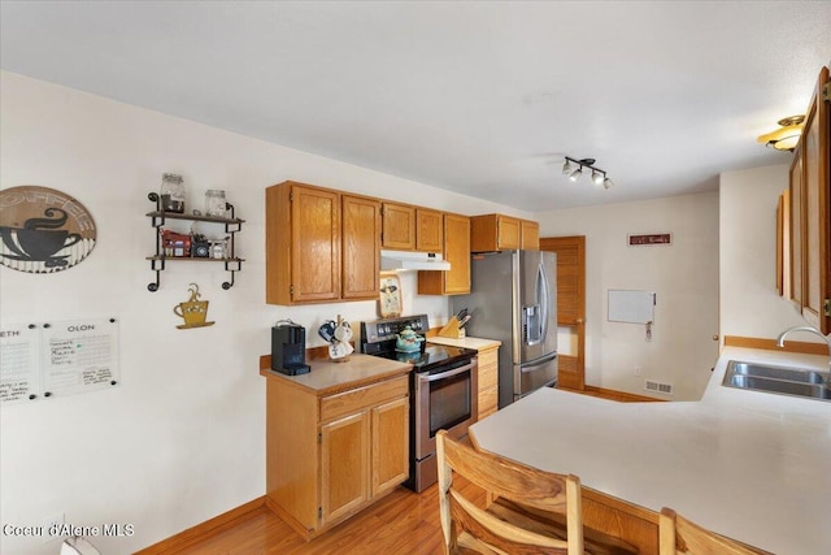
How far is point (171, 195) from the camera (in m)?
2.10
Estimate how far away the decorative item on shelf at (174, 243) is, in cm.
210.2
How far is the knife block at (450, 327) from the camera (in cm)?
381.2
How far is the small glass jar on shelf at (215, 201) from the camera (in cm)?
225.2
